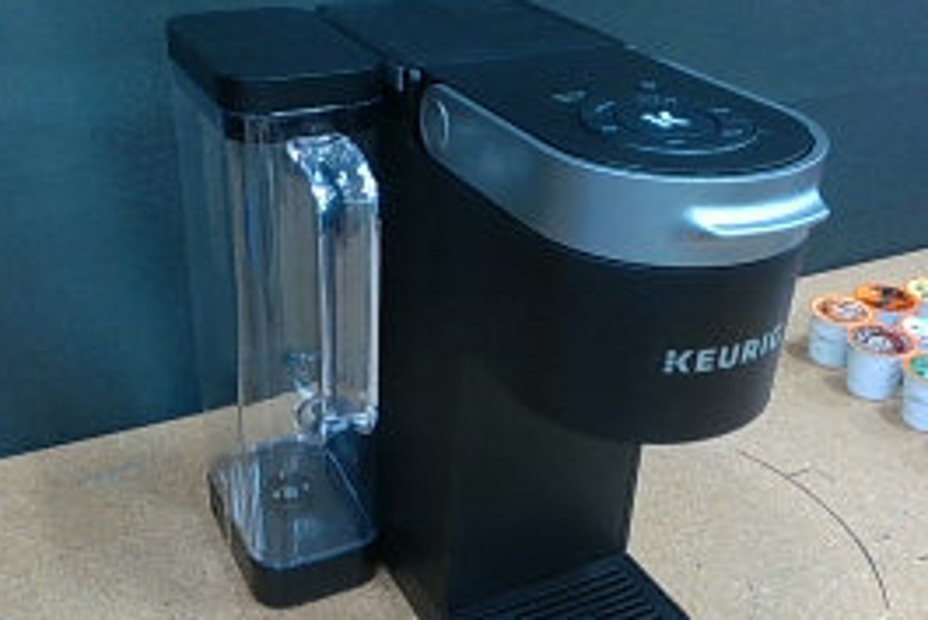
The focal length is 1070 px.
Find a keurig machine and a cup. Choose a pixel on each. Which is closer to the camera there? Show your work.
Keurig machine: at (600, 215), depth ≈ 38.0 cm
Cup: at (880, 348), depth ≈ 80.2 cm
Comparison: 38.0 < 80.2
Closer to the camera: keurig machine
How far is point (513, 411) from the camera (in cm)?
52.1
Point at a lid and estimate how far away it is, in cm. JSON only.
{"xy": [257, 61], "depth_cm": 47.6}
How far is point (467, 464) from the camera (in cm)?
52.5
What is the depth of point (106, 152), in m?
0.664
